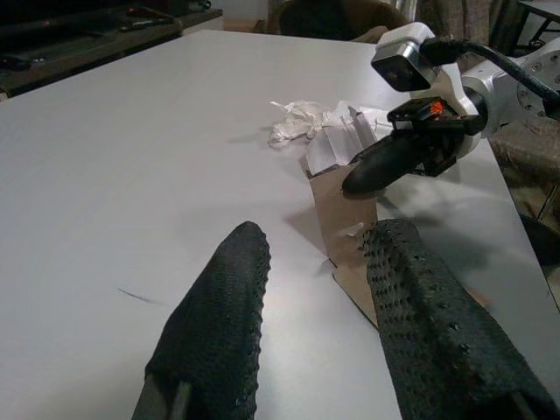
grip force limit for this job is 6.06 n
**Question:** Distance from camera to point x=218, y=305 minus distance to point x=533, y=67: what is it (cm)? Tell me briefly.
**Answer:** Looks like -20.9 centimeters.

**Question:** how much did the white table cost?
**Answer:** can't tell its price from a photo.

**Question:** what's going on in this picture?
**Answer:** two dark gripper fingers reach over a white table toward a piece of brown cardboard and some crumpled white paper, with another robot arm on the right.

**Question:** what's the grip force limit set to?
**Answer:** 6.06 n

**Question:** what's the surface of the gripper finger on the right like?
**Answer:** covered in small raised bumps

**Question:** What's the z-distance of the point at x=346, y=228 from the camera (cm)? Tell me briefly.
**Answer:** Close to 28.2 centimeters.

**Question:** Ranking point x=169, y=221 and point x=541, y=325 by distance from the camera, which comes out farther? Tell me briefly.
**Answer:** Point x=169, y=221.

